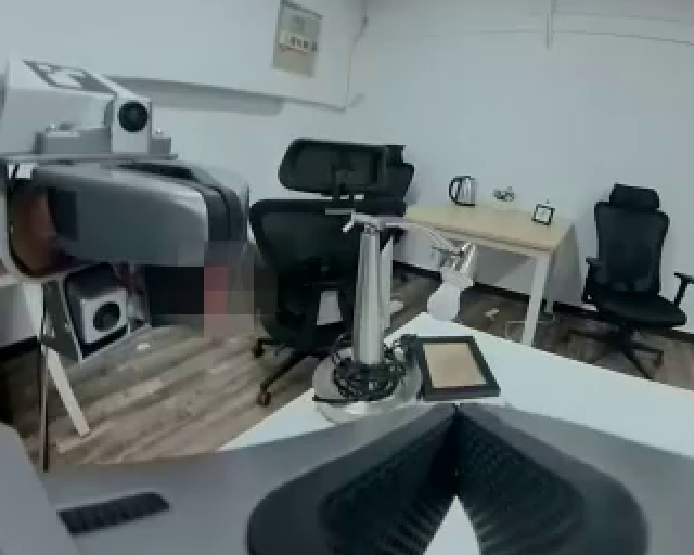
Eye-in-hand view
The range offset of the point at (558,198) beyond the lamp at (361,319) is 1.6 m.
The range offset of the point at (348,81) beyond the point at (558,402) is 2.6 m.
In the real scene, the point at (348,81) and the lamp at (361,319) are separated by 3.2 m, point to point.
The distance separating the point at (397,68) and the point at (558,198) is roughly 1.9 m.
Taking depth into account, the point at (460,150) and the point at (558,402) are 2.4 m apart.
